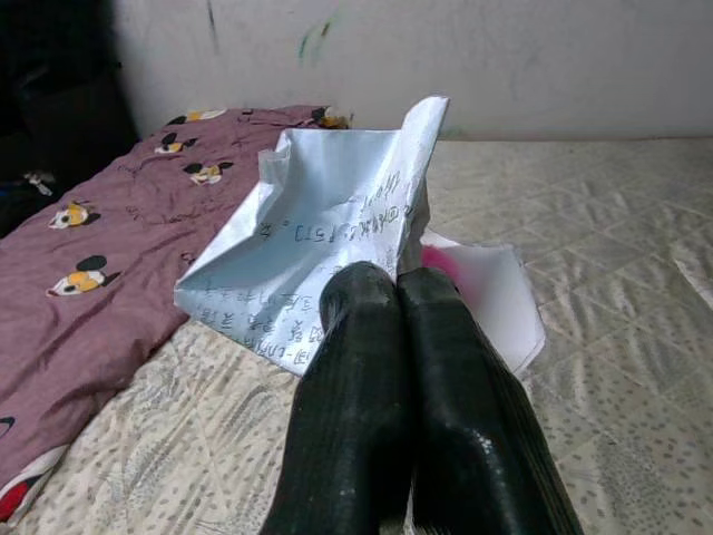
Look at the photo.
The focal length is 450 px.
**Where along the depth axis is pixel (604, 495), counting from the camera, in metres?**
roughly 0.439 metres

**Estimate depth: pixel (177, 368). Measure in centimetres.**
roughly 64.1 centimetres

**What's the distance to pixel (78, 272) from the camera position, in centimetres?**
roughly 85.4 centimetres

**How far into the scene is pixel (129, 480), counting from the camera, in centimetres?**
roughly 50.4 centimetres

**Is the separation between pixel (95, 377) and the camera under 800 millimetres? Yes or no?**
yes

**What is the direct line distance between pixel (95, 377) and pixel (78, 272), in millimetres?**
roughly 338 millimetres

